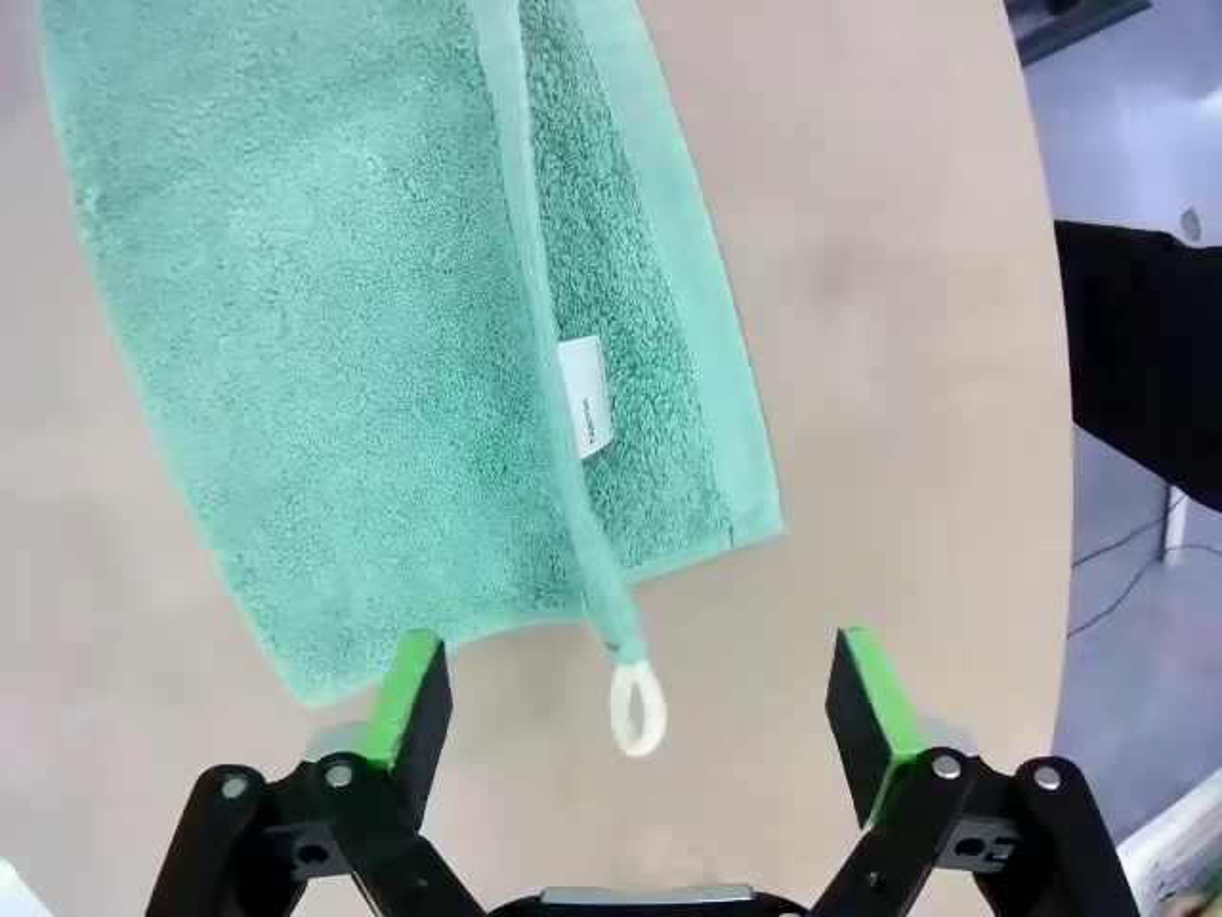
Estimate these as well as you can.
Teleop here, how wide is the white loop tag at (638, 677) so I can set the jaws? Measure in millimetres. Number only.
20
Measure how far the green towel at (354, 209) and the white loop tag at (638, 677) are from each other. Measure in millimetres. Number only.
177
